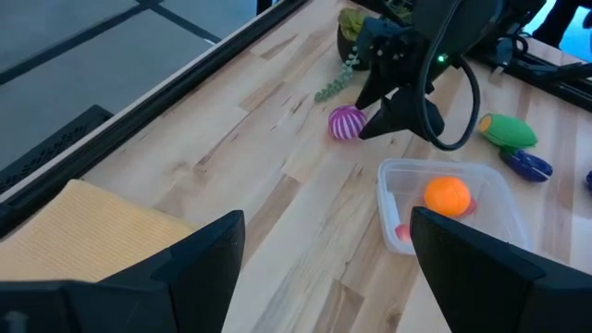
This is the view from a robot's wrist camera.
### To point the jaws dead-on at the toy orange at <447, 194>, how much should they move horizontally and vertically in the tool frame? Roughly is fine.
The gripper should go 17 cm right and 10 cm down.

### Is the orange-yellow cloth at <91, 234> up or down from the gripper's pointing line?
It's down in the gripper's frame.

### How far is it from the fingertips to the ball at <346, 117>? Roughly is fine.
That's about 34 cm.

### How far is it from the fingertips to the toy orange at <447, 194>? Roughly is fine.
That's about 31 cm.

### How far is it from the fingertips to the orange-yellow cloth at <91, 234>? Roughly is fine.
That's about 29 cm.

